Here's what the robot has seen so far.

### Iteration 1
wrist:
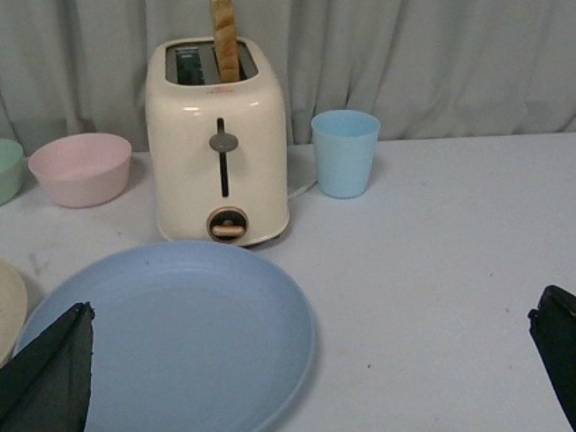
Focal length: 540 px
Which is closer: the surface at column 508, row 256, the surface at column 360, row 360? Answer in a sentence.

I'd say the surface at column 360, row 360.

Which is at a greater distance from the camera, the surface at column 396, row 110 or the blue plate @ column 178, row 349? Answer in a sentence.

It's the surface at column 396, row 110.

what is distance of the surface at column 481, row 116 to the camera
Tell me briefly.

Close to 760 mm.

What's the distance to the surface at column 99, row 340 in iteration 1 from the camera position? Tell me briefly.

Close to 437 mm.

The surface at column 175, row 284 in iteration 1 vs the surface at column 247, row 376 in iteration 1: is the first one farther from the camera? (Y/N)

Y


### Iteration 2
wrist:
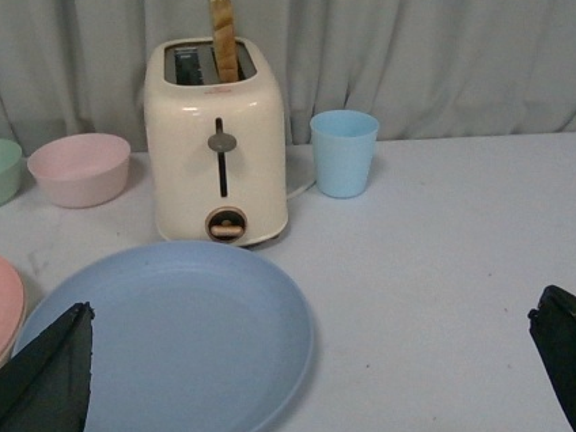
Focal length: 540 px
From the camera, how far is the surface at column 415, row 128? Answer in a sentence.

The surface at column 415, row 128 sits about 763 mm away.

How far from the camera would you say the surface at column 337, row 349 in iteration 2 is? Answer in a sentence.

I'd say 445 mm.


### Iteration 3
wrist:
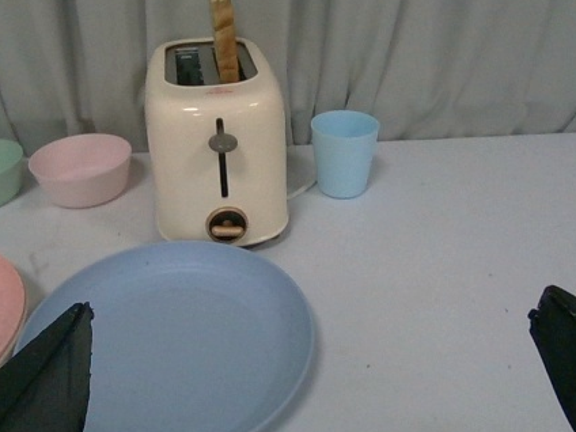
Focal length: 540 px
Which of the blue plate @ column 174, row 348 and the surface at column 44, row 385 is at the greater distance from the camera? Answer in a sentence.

The more distant is the blue plate @ column 174, row 348.

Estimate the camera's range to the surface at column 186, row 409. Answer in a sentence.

Its depth is about 387 mm.

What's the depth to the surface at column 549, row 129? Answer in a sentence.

I'd say 791 mm.

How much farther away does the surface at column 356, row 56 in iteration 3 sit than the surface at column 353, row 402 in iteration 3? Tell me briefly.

Something like 268 mm.

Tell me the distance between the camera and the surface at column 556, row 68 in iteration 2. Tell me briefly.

Close to 721 mm.

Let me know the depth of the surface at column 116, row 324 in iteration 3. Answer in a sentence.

It's 454 mm away.

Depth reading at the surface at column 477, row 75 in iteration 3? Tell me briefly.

713 mm, roughly.

